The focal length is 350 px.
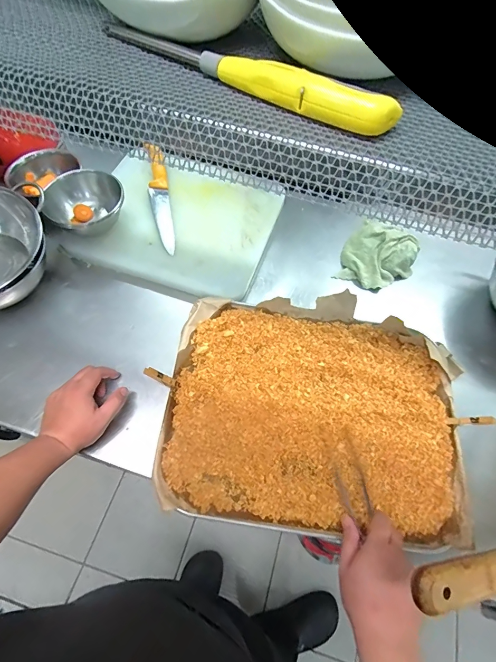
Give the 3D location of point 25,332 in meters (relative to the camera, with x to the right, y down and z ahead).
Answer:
(-0.423, 0.004, 0.673)

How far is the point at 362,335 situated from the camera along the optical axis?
671 millimetres

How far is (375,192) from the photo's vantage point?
10.40 inches

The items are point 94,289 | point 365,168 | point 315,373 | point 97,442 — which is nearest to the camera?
point 365,168

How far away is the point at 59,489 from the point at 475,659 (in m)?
1.60

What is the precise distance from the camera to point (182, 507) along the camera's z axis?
0.50m

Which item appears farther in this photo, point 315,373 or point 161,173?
point 161,173

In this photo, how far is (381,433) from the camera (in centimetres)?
58.5

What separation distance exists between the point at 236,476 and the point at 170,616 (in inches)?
8.38

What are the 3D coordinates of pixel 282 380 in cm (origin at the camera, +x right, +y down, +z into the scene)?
(6.0, 8.6, 62.0)

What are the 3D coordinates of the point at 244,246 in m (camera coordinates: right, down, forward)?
(-0.008, -0.180, 0.751)

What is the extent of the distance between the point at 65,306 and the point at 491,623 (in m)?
1.69

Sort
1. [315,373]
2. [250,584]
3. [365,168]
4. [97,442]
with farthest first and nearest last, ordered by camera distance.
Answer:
[250,584], [315,373], [97,442], [365,168]

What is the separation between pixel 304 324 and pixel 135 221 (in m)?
0.42

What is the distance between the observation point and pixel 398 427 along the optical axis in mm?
591

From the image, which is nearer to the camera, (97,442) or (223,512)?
(223,512)

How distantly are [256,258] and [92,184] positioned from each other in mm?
377

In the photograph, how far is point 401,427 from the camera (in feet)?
1.94

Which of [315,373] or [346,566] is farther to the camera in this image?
[315,373]

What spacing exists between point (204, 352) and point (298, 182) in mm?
408

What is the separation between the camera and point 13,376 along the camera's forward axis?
2.060ft

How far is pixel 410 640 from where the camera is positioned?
1.192 feet

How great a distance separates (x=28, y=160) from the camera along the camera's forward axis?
81.3 cm
